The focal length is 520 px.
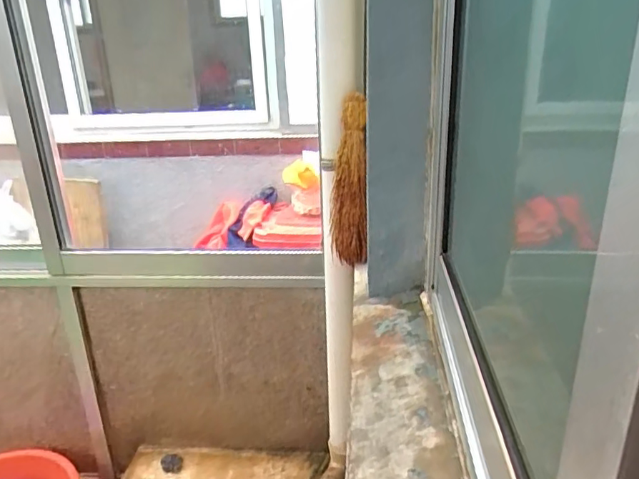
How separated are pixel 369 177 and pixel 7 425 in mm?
1445

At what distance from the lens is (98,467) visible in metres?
1.57

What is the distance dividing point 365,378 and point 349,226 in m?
0.38

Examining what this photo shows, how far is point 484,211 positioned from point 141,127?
192.8 cm

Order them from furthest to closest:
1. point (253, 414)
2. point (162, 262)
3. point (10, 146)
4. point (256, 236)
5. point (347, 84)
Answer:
point (10, 146) → point (256, 236) → point (253, 414) → point (162, 262) → point (347, 84)

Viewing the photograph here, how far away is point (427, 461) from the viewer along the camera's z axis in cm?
52.7

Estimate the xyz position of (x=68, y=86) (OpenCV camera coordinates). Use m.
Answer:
(-1.151, -0.702, 2.359)

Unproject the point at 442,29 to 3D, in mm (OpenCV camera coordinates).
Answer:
(158, -270, 663)

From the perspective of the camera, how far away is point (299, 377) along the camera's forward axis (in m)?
1.43

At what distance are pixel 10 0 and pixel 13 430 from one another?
1.23m

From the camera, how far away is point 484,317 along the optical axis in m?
0.78

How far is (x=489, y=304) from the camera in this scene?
2.672ft

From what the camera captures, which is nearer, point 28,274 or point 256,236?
point 28,274

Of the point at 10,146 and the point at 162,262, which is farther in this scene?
the point at 10,146

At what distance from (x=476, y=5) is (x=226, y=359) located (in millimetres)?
1115

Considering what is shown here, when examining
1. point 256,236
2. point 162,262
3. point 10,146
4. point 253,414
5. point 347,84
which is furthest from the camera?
point 10,146

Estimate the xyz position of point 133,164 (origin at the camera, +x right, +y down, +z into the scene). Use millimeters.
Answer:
(-824, -334, 2281)

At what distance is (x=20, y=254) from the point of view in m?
1.41

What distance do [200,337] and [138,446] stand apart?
422 mm

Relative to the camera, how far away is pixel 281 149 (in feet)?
8.06

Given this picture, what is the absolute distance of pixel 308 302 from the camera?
4.388ft

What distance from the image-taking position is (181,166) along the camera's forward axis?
7.530ft

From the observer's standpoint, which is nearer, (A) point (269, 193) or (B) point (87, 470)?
(B) point (87, 470)
